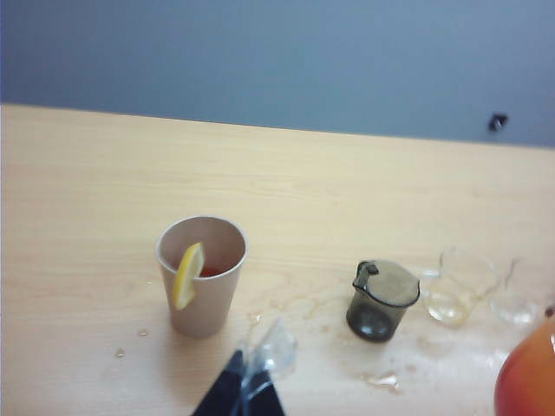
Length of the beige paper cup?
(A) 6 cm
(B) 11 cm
B
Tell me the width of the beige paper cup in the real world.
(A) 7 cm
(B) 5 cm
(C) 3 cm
A
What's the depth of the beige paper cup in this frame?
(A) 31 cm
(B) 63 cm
A
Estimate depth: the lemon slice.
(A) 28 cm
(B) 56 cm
A
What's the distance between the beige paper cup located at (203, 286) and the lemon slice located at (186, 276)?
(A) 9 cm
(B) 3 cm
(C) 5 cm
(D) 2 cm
B
